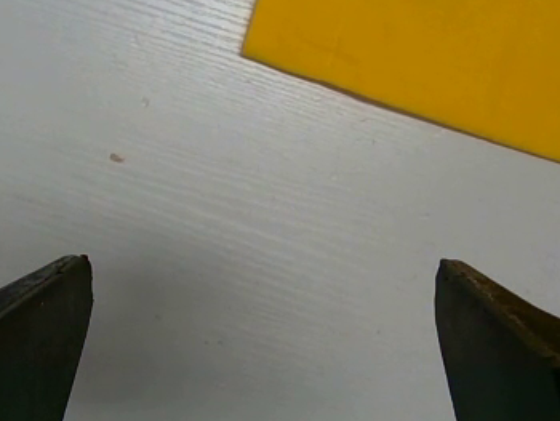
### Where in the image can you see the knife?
Knife not visible.

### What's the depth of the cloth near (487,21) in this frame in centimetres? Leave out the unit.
31.0

